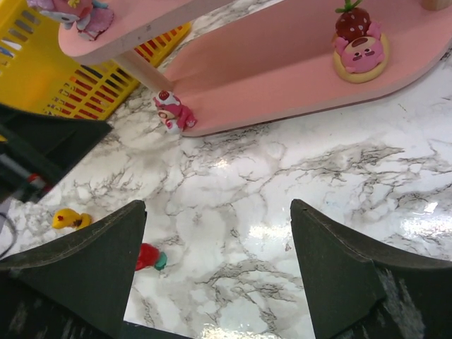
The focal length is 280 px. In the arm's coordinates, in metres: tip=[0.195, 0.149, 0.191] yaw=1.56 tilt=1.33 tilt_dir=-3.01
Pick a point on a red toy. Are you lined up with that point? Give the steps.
Red toy: pixel (150, 257)
Going straight down, the gripper lands at: (309, 249)
Gap right in the image ≈ -0.190 m
Gap up in the image ≈ 0.001 m
Image right, in the arm's axes = (cos(yaw), sin(yaw)) = (cos(1.56), sin(1.56)) = (0.011, 1.000)
Image up, in the arm's axes = (-sin(yaw), cos(yaw)) = (-1.000, 0.011)
Move = gap right × image right + gap up × image up = -0.190 × (0.011, 1.000) + 0.001 × (-1.000, 0.011) = (-0.003, -0.190) m
Target = tip + move = (0.195, 0.149) + (-0.003, -0.190) = (0.192, -0.041) m
Distance to move = √((-0.003)² + (-0.190)²) = 0.190 m
Lined up (within 0.02 m)? 0.190 ≥ 0.02, so no
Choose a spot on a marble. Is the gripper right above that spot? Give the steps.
Marble: pixel (369, 162)
Going straight down, the gripper lands at: (309, 249)
Gap right in the image ≈ 0.074 m
Gap up in the image ≈ 0.081 m
Image right, in the arm's axes = (cos(yaw), sin(yaw)) = (cos(1.56), sin(1.56)) = (0.011, 1.000)
Image up, in the arm's axes = (-sin(yaw), cos(yaw)) = (-1.000, 0.011)
Move = gap right × image right + gap up × image up = 0.074 × (0.011, 1.000) + 0.081 × (-1.000, 0.011) = (-0.080, 0.075) m
Target = tip + move = (0.195, 0.149) + (-0.080, 0.075) = (0.115, 0.224) m
Distance to move = √((-0.080)² + 0.075²) = 0.110 m
Lined up (within 0.02 m)? 0.110 ≥ 0.02, so no
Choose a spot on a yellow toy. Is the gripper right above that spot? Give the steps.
Yellow toy: pixel (66, 217)
Going straight down, the gripper lands at: (309, 249)
Gap right in the image ≈ -0.373 m
Gap up in the image ≈ 0.075 m
Image right, in the arm's axes = (cos(yaw), sin(yaw)) = (cos(1.56), sin(1.56)) = (0.011, 1.000)
Image up, in the arm's axes = (-sin(yaw), cos(yaw)) = (-1.000, 0.011)
Move = gap right × image right + gap up × image up = -0.373 × (0.011, 1.000) + 0.075 × (-1.000, 0.011) = (-0.079, -0.372) m
Target = tip + move = (0.195, 0.149) + (-0.079, -0.372) = (0.116, -0.223) m
Distance to move = √((-0.079)² + (-0.372)²) = 0.380 m
Lined up (within 0.02 m)? 0.380 ≥ 0.02, so no
